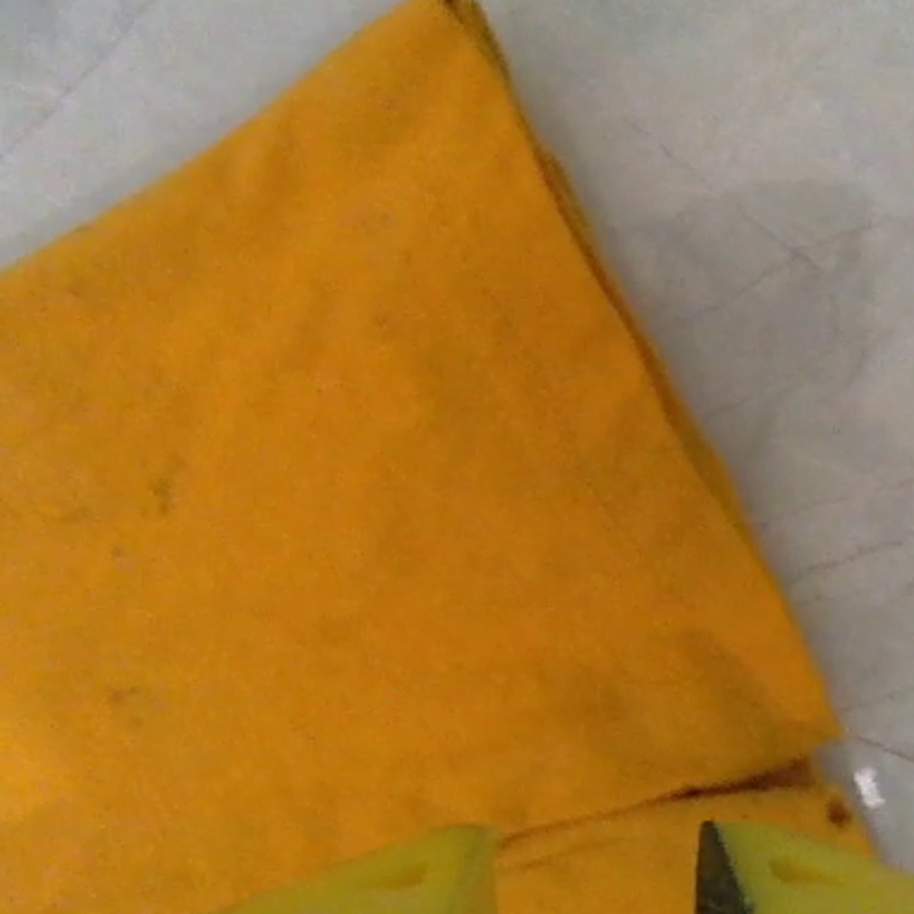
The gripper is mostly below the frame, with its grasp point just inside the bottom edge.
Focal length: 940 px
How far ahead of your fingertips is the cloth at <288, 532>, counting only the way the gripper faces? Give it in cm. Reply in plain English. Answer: To be level with the cloth at <288, 532>, the gripper must still advance 6.5 centimetres.
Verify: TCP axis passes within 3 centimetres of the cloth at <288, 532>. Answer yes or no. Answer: no
